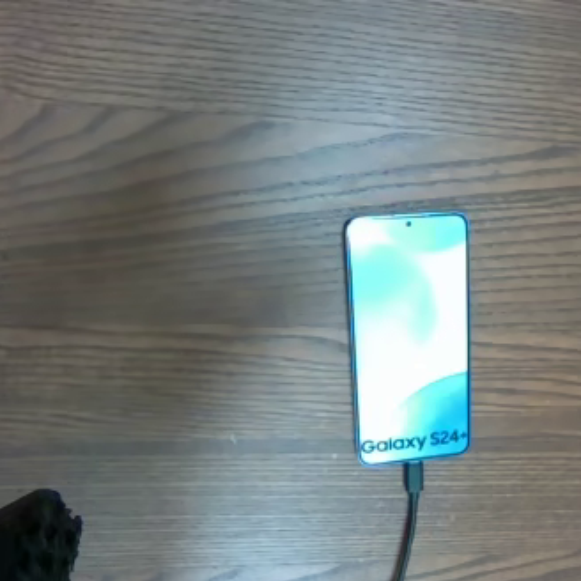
With respect to the fingers, the phone is located on the right.
Relative to the jaws and in their own frame, the charger is 3.7 cm to the right, 23.3 cm down and 22.0 cm forward.
Along the tool axis, the phone sits beyond the tool tip by 24.5 cm.
